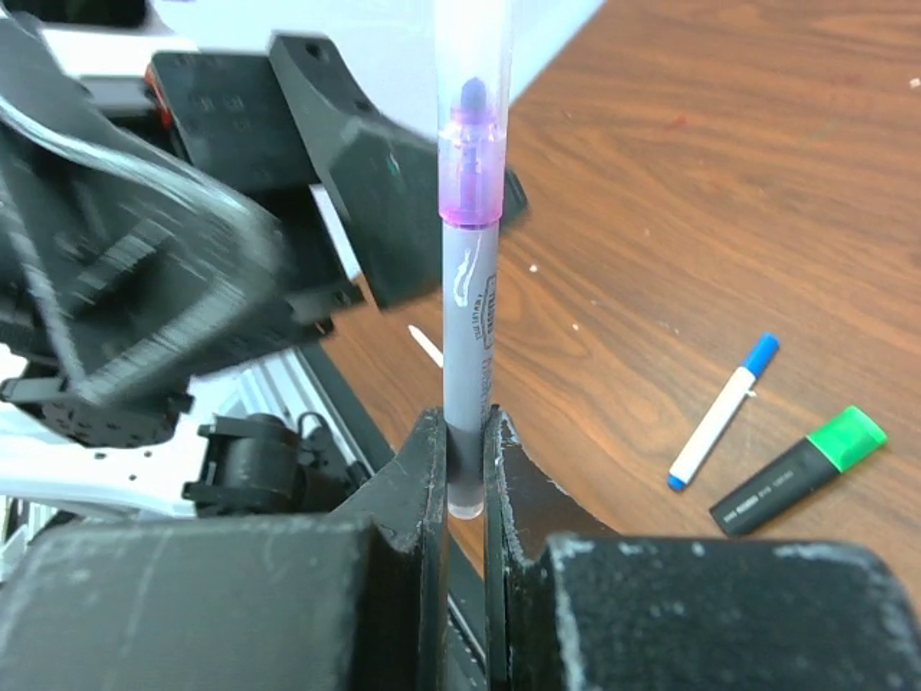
teleop here, will the green cap seen at [849, 438] fit between the pads at 4.9 centimeters open?
(A) No
(B) Yes
=> (B) Yes
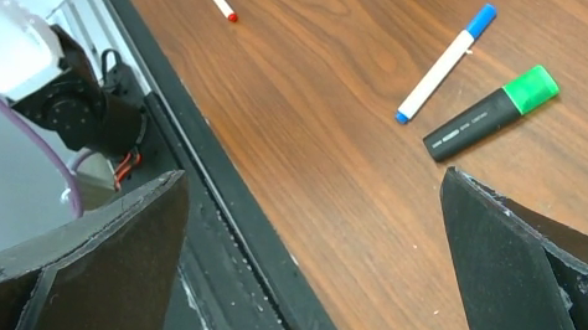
teleop here, will the black marker fit between the pads at 4.8 centimeters open?
(A) No
(B) Yes
=> (B) Yes
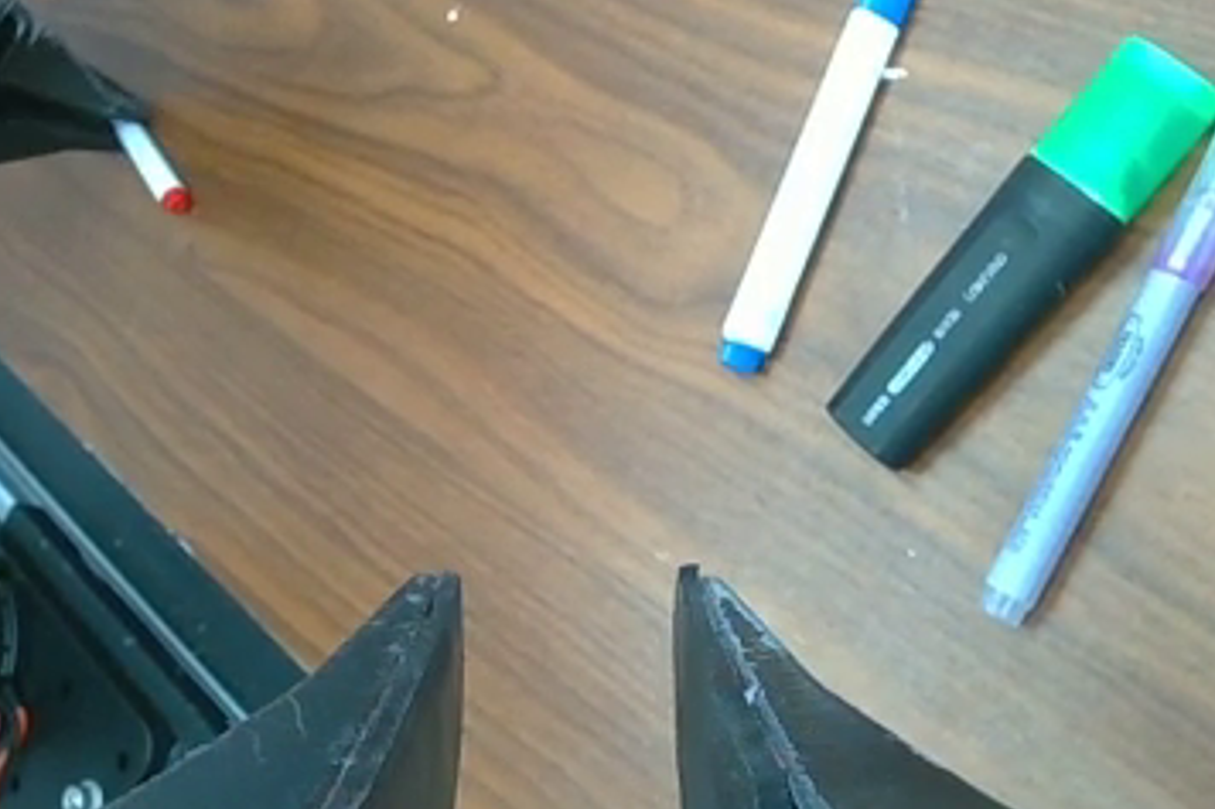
teleop here, will the green-capped black marker fit between the pads at 4 centimeters open?
(A) No
(B) Yes
=> (B) Yes
